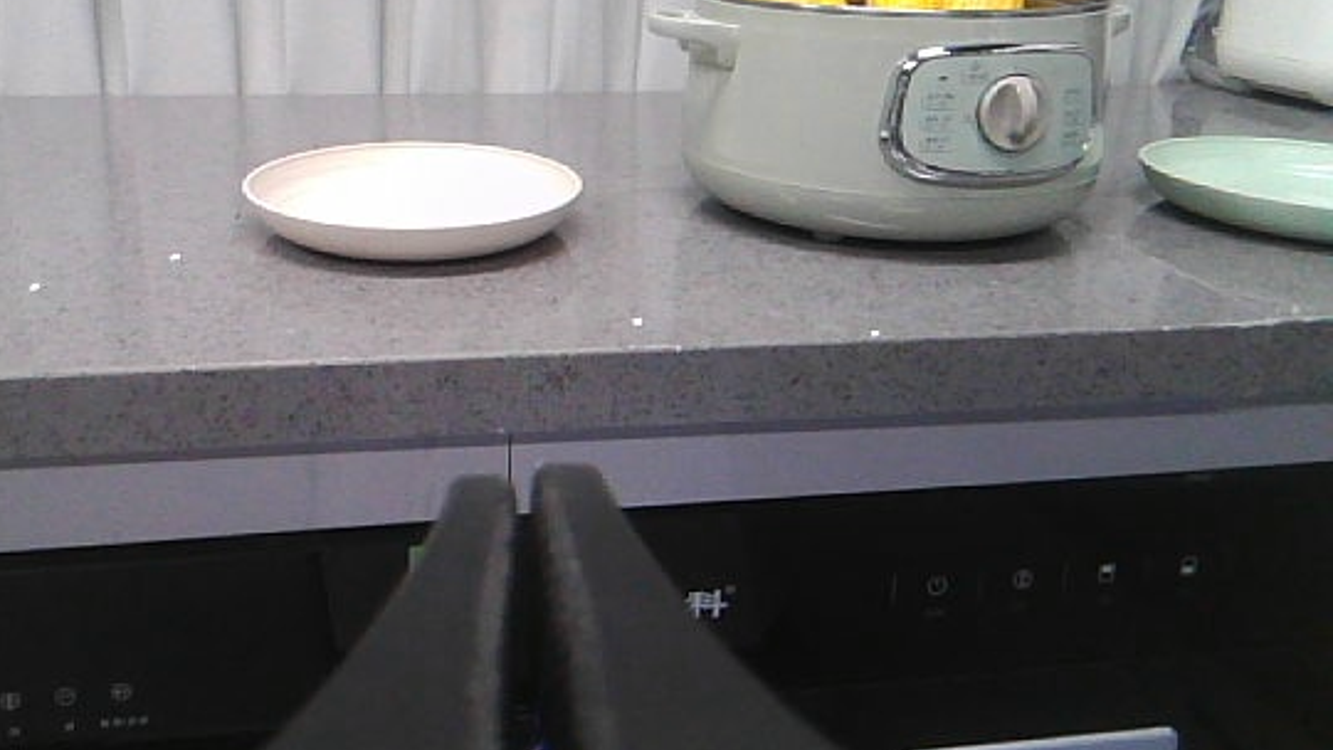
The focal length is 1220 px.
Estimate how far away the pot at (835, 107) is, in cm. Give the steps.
Real size ≈ 22.8 cm
Endpoints: (685, 104), (1102, 115)
Apparent size = √((1102 - 685)² + (115 - 104)²) = 417 px
Distance = focal length · real size / apparent size = 1220 · 22.8 / 417 = 66.7 cm
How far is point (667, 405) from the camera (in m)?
0.561
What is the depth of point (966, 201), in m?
0.652
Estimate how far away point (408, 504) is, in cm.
56.8
